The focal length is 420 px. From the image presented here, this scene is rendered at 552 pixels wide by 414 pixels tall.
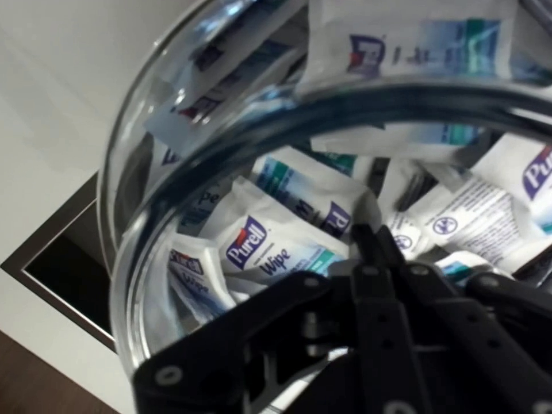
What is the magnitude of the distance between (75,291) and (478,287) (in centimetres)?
45.3

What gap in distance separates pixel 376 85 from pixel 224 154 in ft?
0.12

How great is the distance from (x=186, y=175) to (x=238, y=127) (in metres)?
0.02

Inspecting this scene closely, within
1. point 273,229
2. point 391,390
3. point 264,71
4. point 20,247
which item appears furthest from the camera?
point 20,247

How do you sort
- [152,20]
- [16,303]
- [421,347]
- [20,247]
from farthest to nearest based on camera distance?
[16,303] → [20,247] → [152,20] → [421,347]

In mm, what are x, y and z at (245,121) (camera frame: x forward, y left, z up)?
(91, 7, 19)

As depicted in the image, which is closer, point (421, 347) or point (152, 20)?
point (421, 347)

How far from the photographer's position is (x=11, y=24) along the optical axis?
337mm

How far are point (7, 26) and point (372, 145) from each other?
0.34m

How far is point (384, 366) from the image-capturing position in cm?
7.9

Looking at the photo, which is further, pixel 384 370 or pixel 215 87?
pixel 215 87

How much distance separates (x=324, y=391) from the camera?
0.274 ft

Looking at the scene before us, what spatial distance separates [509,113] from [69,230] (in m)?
0.43

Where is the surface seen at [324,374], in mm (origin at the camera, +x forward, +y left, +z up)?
(88, -10, -35)

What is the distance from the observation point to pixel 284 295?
0.371ft

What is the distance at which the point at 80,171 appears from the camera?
0.40 metres

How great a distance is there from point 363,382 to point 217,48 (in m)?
0.12

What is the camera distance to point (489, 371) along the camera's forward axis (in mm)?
77

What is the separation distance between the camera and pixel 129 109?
15.3 centimetres

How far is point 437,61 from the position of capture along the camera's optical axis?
4.87 inches

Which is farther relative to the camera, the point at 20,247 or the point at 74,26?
the point at 20,247

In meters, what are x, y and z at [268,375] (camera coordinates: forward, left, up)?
(0.106, 0.002, -0.042)

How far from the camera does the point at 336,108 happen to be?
0.279ft
